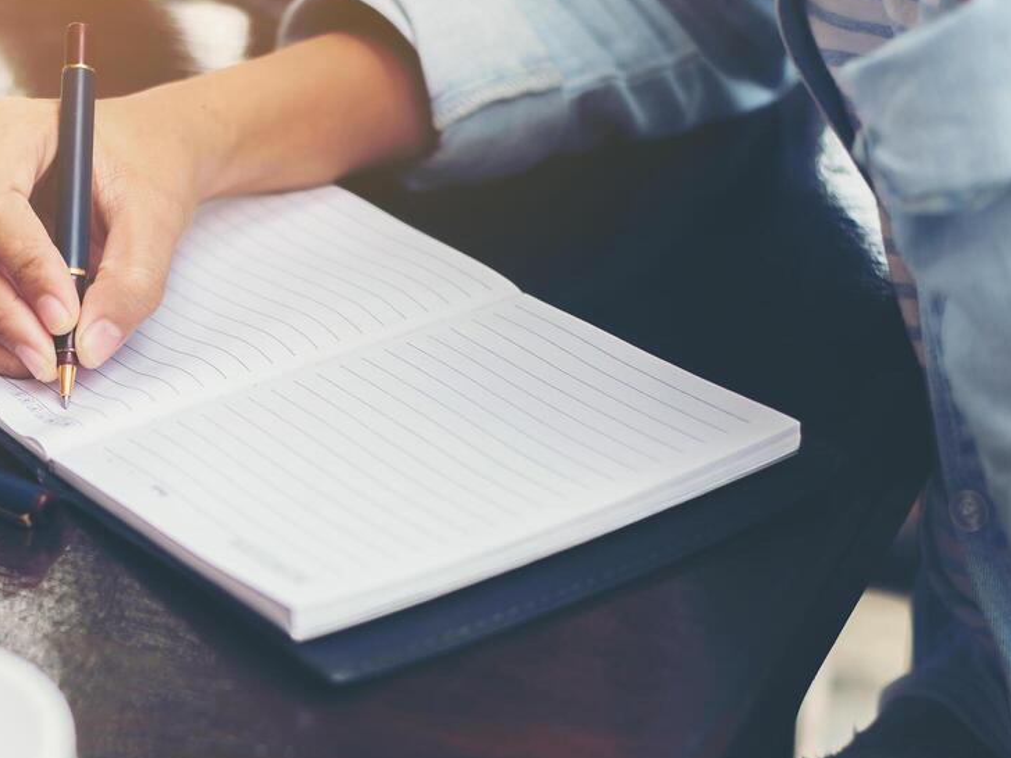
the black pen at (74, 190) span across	1.1 centimetres.
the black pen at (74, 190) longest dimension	12.6 centimetres.
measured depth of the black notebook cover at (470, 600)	64.1 centimetres.
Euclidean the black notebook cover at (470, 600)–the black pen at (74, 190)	20.7 centimetres.
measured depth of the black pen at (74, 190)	75.3 centimetres.
